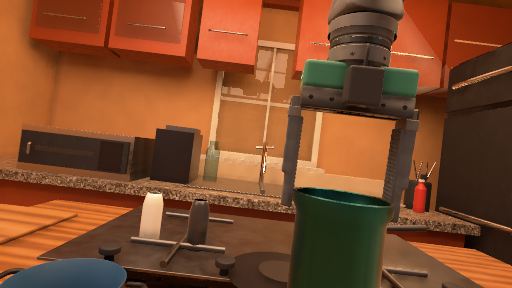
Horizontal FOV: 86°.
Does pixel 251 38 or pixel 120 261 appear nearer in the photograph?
pixel 120 261

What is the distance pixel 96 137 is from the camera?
1.804m

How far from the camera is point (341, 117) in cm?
286.7

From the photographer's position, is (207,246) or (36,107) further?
(36,107)

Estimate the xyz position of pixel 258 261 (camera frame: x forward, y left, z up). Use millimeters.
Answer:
(679, -6, -289)

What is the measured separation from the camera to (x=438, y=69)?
2382 mm

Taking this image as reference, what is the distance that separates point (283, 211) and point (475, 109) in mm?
1578

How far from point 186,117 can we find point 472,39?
106.19 inches

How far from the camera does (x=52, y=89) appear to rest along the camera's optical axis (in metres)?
2.829

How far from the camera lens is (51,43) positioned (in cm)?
244.9

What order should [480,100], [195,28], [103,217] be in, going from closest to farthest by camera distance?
1. [103,217]
2. [480,100]
3. [195,28]

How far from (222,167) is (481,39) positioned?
2544 mm

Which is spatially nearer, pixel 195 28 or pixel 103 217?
pixel 103 217

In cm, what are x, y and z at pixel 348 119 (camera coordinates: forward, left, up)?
(286.8, -96.2, 25.5)

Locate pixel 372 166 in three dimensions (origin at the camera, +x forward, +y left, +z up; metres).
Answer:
(2.859, -1.208, -0.233)

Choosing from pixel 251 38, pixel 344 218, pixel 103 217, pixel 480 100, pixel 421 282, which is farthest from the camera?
pixel 251 38

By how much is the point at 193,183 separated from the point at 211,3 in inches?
60.83

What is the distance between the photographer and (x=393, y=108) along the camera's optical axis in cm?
27.2

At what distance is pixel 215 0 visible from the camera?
2.377 m

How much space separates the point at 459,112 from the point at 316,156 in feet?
4.043

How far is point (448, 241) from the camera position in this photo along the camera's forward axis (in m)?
1.810

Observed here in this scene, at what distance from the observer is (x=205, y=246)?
2.298 ft

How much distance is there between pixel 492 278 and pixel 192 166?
5.703 feet
